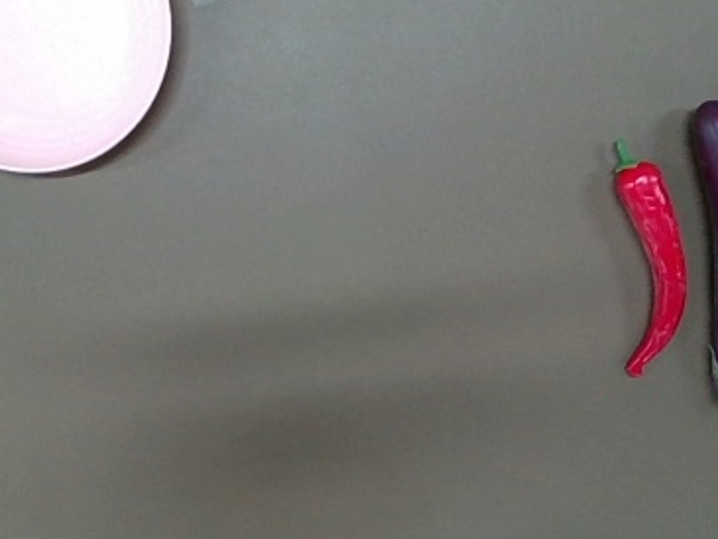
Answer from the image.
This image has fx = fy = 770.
What distance separates the spot at pixel <449, 166> from the camera? (Unit: m) Leave out the unit.
0.555
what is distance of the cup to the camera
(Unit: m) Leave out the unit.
Not in this picture
How far back from the lens is the spot at pixel <270, 26>? (Unit: m) Leave out the unit.
0.531
Where in the image do you see the pink plate, and how far from the camera (in m)?
<24, 14>, 0.512 meters
